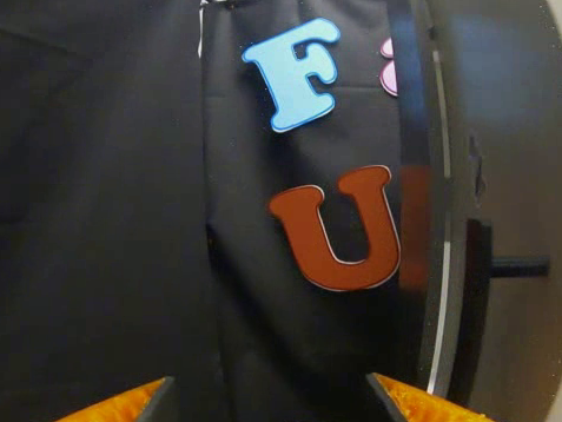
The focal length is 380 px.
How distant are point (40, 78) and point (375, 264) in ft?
2.825

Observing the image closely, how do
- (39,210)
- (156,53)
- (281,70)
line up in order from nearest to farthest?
1. (39,210)
2. (156,53)
3. (281,70)

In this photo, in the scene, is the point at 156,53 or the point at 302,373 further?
the point at 302,373

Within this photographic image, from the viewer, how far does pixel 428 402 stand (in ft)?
0.371

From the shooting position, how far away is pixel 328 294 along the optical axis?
0.973 m

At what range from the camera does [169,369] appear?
31.84 inches

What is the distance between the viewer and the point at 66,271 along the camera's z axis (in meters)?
0.603

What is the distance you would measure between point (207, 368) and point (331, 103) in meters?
0.858

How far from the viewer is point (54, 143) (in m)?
0.576

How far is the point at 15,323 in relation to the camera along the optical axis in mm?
504

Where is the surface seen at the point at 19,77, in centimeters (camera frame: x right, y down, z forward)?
(-43.5, -25.6, 48.8)

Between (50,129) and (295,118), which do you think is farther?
(295,118)

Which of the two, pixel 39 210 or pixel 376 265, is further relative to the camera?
pixel 376 265

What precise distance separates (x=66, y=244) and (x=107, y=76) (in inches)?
14.93

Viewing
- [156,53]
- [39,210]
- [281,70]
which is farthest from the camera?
[281,70]

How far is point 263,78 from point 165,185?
0.424m

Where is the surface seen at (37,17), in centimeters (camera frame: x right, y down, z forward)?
(-43.1, -39.3, 48.7)

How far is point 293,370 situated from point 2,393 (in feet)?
2.540

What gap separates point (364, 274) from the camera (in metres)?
0.926

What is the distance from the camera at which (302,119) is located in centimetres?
96.2

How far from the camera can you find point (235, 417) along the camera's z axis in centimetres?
103.5

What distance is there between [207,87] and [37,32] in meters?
0.531

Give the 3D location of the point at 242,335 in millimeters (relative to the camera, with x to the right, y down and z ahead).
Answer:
(-110, 395, 1019)
